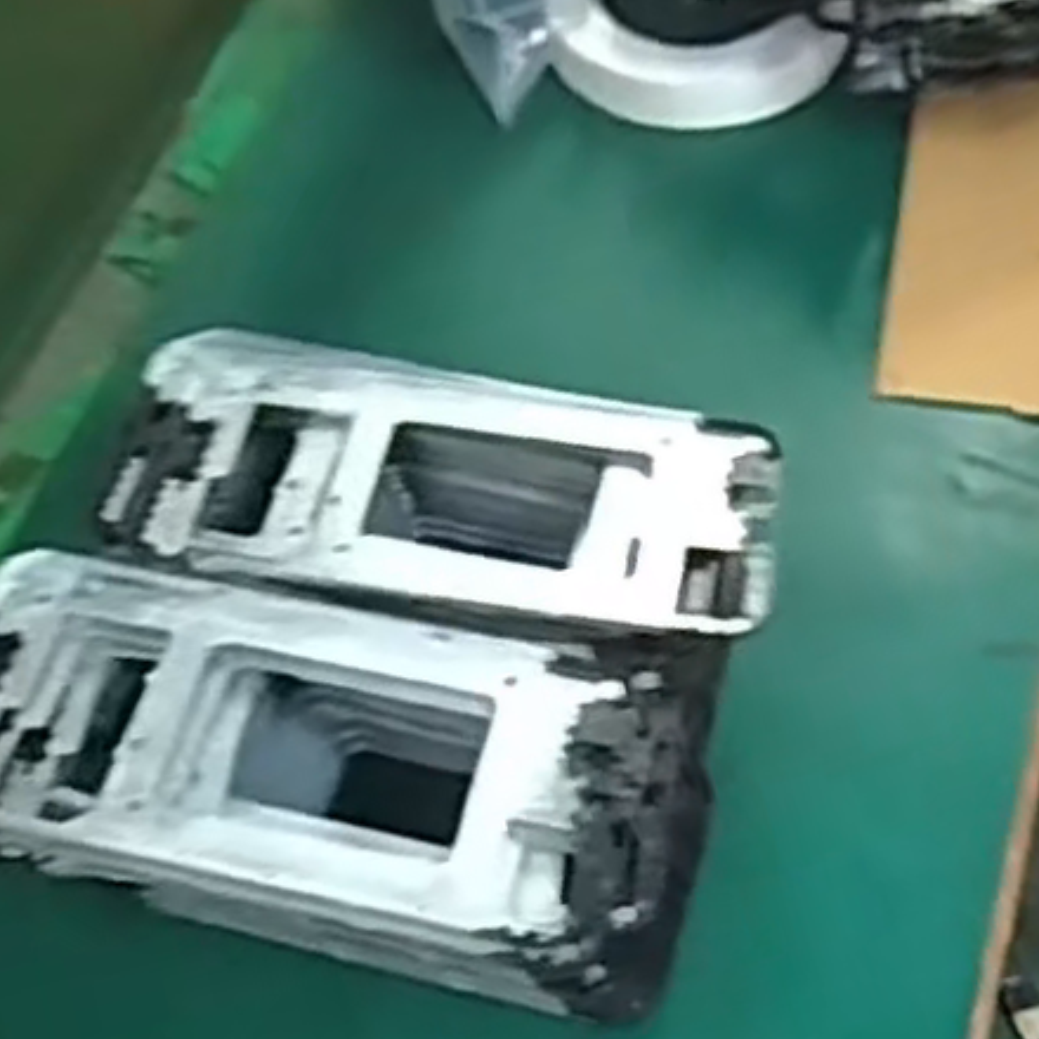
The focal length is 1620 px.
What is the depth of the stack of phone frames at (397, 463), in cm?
44.5
